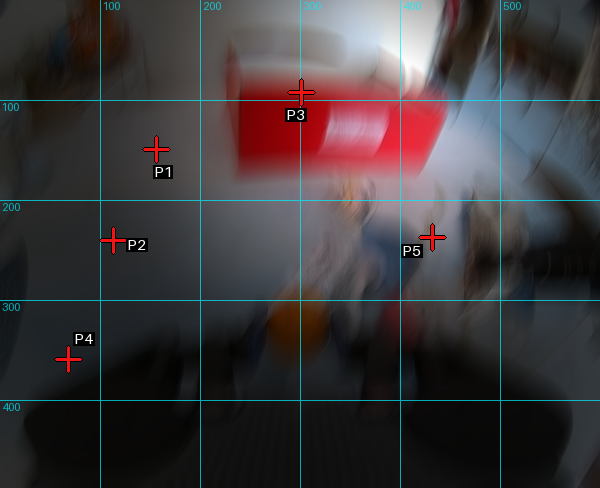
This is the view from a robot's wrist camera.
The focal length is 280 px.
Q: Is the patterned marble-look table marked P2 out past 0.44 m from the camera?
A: Nope.
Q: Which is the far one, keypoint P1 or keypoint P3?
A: Keypoint P1.
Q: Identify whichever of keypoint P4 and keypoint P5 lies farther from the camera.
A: Keypoint P5.
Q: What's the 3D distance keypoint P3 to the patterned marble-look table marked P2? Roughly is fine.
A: Approximately 0.24 m.
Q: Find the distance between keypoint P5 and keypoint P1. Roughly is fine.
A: Approximately 0.37 m.
